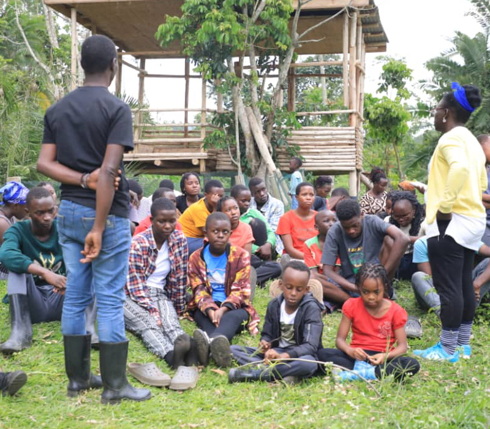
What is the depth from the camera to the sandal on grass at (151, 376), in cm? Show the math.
Edges: (128, 371), (170, 376)
Real span parallel to the image plane ≈ 29.6 cm
Span in pixels = √((170 - 128)² + (376 - 371)²) = 42 px
Focal length ≈ 620 px
Distance from the camera = focal length × real span / span in pixels = 620 × 29.6 / 42 = 437.0 cm
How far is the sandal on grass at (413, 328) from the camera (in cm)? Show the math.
Edges: (413, 316), (413, 338)
Real span parallel to the image plane ≈ 19.9 cm
Span in pixels = 338 - 316 = 22 px
Distance from the camera = focal length × real span / span in pixels = 620 × 19.9 / 22 = 560.8 cm
